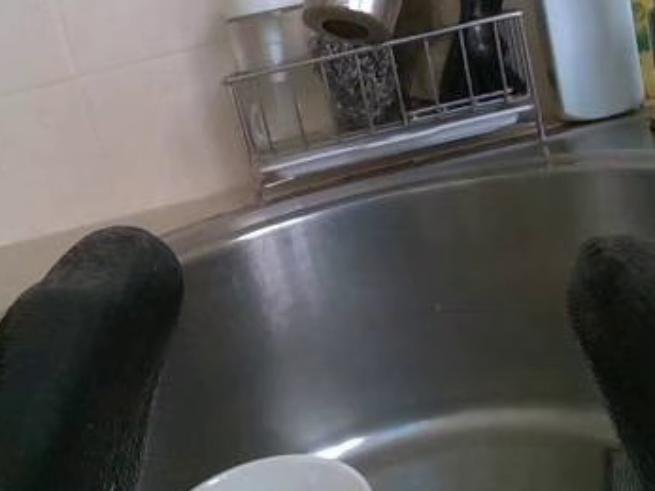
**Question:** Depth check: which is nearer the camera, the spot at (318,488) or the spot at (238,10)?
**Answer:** The spot at (318,488) is closest.

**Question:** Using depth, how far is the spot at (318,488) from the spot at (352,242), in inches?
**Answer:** I get 5.7in.

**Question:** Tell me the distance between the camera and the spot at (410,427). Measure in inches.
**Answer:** Its depth is about 19.4in.

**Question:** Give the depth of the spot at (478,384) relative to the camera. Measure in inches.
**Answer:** Maybe 19.3in.

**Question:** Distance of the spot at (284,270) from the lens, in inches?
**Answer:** Somewhere near 18.7in.

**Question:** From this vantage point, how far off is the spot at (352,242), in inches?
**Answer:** Maybe 19.0in.

